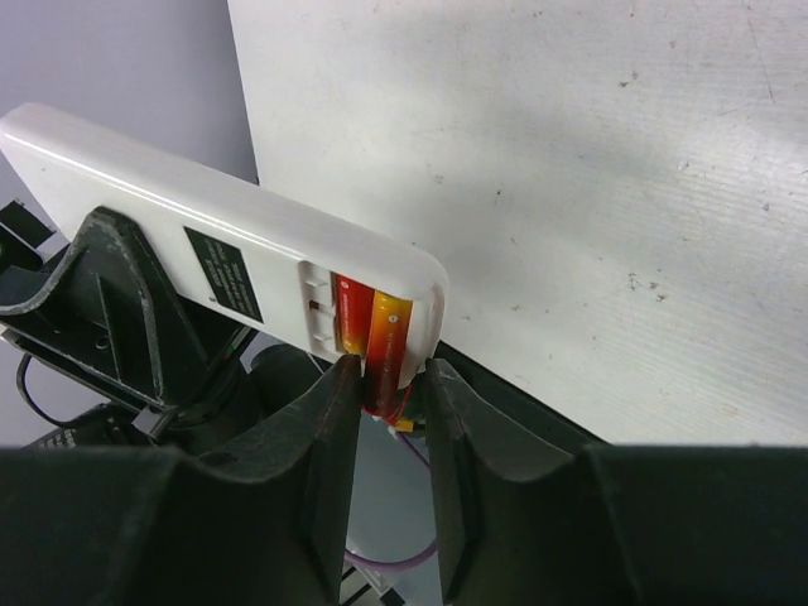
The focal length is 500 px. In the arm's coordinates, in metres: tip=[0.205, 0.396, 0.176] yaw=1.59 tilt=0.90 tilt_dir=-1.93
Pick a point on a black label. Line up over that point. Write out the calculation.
Black label: pixel (222, 261)
Where the gripper would land: (661, 216)
Error right in the picture ≈ -0.031 m
Error up in the picture ≈ 0.033 m, after correcting for the viewing angle (in raw pixels, the point is below the landing spot)
Picture right, in the arm's axes = (cos(yaw), sin(yaw)) = (cos(1.59), sin(1.59)) = (-0.019, 1.000)
Picture up, in the arm's axes = (-sin(yaw), cos(yaw)) = (-1.000, -0.019)
Move = error right × picture right + error up × picture up = -0.031 × (-0.019, 1.000) + 0.033 × (-1.000, -0.019) = (-0.032, -0.032) m
New position = tip + move = (0.205, 0.396) + (-0.032, -0.032) = (0.173, 0.364) m
Distance to move = √((-0.032)² + (-0.032)²) = 0.045 m
Already lined up (within 0.02 m)? 0.045 ≥ 0.02, so no
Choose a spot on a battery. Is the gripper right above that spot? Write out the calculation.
Battery: pixel (392, 312)
Where the gripper would land: (661, 216)
Error right in the picture ≈ 0.014 m, after correcting for the viewing angle (in raw pixels, the point is left of the landing spot)
Error up in the picture ≈ 0.030 m, after correcting for the viewing angle (in raw pixels, the point is below the landing spot)
Picture right, in the arm's axes = (cos(yaw), sin(yaw)) = (cos(1.59), sin(1.59)) = (-0.019, 1.000)
Picture up, in the arm's axes = (-sin(yaw), cos(yaw)) = (-1.000, -0.019)
Move = error right × picture right + error up × picture up = 0.014 × (-0.019, 1.000) + 0.030 × (-1.000, -0.019) = (-0.030, 0.013) m
New position = tip + move = (0.205, 0.396) + (-0.030, 0.013) = (0.175, 0.409) m
Distance to move = √((-0.030)² + 0.013²) = 0.033 m
Lined up (within 0.02 m)? 0.033 ≥ 0.02, so no
